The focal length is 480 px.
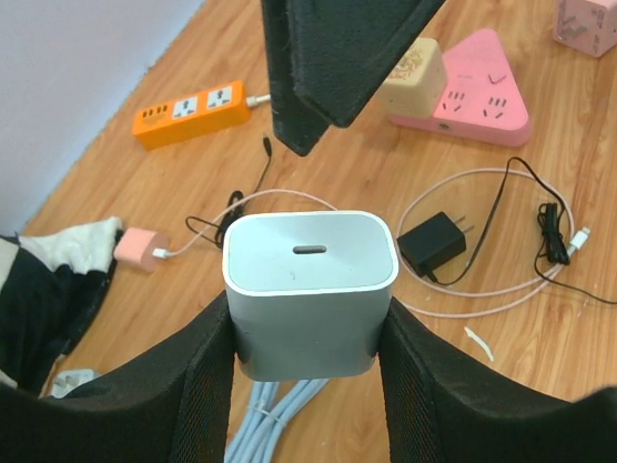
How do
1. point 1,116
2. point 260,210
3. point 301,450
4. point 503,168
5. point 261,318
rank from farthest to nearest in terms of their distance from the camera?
point 1,116
point 260,210
point 503,168
point 301,450
point 261,318

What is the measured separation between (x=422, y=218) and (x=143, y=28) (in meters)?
0.589

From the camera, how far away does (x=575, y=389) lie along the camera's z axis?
1.093ft

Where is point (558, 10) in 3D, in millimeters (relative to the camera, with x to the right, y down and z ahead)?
(261, -230, 495)

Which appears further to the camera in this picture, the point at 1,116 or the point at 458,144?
the point at 1,116

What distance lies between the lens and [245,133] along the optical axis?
610mm

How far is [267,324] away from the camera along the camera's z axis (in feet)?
0.372

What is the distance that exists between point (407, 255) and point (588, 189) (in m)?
0.171

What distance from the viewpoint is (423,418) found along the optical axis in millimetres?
76

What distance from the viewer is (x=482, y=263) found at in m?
0.409

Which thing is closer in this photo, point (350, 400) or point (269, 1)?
point (269, 1)

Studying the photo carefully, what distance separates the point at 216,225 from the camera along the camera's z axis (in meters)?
0.534

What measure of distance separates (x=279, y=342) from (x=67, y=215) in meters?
0.600

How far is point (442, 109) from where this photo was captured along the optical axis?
483 millimetres

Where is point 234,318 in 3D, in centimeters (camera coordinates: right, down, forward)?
(-1.8, 2.1, 11.6)

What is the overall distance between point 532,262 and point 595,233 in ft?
0.186

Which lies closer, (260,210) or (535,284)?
(535,284)

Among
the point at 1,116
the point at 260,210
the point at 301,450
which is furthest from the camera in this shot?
the point at 1,116

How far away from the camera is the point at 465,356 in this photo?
9.2 cm

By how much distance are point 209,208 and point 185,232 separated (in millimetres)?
39

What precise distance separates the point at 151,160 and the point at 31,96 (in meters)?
0.190

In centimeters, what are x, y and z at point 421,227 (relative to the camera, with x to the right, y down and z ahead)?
(9.9, -0.4, 41.9)

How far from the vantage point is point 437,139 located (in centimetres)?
50.4
